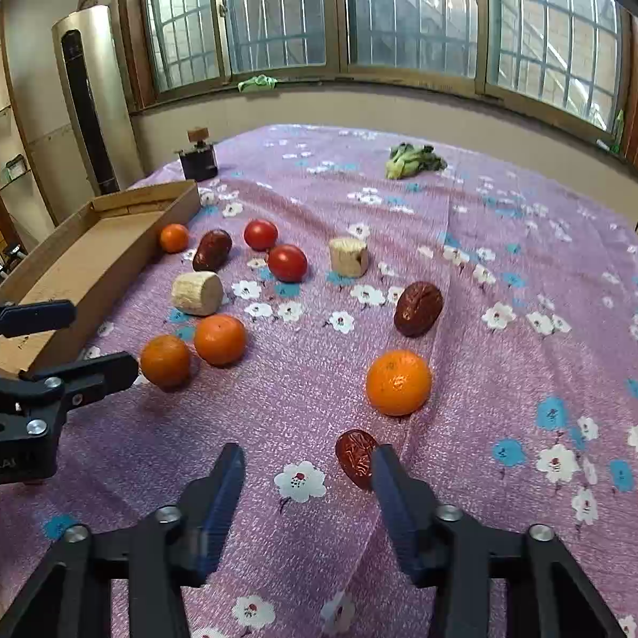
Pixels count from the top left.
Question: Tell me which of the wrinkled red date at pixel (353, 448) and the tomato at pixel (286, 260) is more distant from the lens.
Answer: The tomato is further.

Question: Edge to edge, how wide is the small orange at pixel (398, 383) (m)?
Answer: Around 0.036 m across.

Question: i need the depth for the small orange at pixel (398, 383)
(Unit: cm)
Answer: Approximately 16.5 cm.

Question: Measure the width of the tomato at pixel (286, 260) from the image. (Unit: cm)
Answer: Roughly 3.2 cm.

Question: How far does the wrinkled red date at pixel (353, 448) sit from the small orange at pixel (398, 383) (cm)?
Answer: About 4.1 cm apart.

